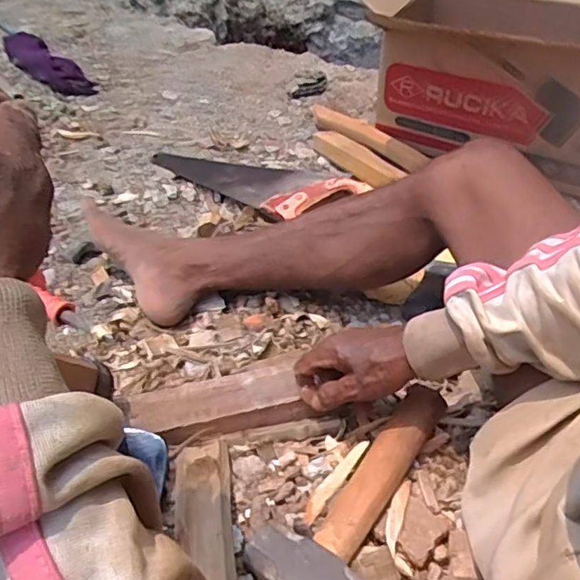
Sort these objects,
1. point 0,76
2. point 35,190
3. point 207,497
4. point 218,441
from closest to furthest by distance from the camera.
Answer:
point 35,190
point 207,497
point 218,441
point 0,76

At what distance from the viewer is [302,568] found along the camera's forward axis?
17.08 inches

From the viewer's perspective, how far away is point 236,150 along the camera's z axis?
107.8 centimetres

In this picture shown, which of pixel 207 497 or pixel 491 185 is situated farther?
pixel 491 185

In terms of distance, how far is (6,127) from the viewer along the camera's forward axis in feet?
0.798

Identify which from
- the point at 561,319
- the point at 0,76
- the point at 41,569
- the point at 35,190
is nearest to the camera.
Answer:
the point at 41,569

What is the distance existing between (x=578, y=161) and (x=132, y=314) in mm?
750

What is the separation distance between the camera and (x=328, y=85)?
129.4 centimetres

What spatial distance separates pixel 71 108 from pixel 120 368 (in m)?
0.707

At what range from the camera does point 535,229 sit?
0.546 metres

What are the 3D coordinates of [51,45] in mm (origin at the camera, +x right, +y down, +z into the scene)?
(-552, -566, 1286)

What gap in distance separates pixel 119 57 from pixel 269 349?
0.977 meters

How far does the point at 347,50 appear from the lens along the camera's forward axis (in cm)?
240.4

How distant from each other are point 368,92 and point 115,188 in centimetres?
64.0

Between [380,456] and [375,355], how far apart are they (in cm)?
9.4

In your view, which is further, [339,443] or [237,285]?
[237,285]

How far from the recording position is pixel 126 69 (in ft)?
4.208

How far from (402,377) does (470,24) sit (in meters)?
0.850

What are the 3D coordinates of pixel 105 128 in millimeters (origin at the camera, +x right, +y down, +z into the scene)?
(-364, -319, 1099)

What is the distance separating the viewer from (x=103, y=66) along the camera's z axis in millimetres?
1270

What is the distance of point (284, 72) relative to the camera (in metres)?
1.337

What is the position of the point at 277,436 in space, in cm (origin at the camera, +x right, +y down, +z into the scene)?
(-1.3, 14.9, 56.7)

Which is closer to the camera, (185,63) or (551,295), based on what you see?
(551,295)
